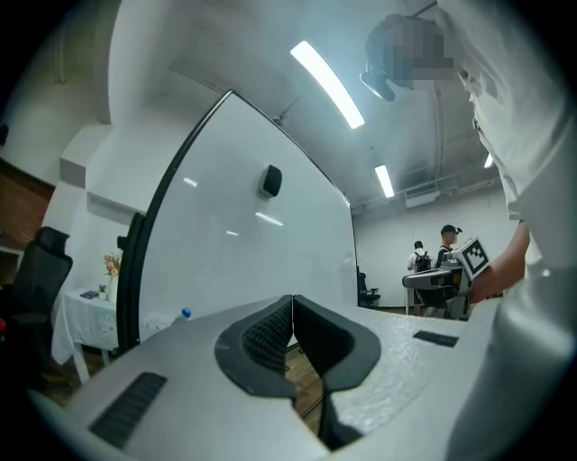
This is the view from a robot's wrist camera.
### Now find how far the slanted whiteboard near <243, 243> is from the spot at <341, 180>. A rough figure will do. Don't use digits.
Three hundred forty-eight centimetres

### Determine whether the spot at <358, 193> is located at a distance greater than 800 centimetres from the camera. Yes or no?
No

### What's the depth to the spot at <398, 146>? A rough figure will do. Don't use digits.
Two hundred eleven centimetres

